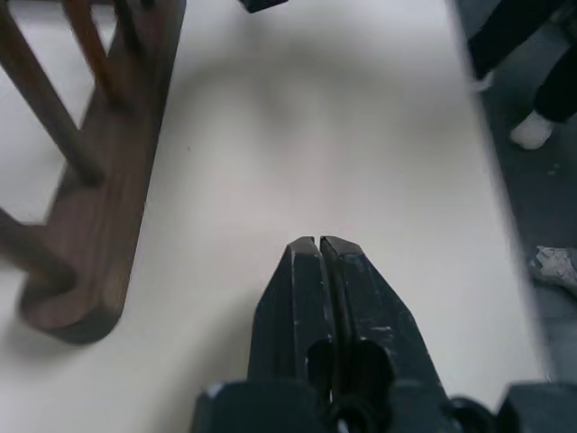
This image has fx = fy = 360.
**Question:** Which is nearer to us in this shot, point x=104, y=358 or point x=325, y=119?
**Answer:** point x=104, y=358

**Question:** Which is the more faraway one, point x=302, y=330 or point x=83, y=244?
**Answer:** point x=83, y=244

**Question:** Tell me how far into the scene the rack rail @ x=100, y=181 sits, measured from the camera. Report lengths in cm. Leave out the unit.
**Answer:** 12.4

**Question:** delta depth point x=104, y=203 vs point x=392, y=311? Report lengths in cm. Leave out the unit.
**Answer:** 5.3

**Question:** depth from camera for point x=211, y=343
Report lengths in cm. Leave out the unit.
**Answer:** 11.2

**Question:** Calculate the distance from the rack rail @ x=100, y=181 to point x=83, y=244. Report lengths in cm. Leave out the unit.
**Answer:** 2.5

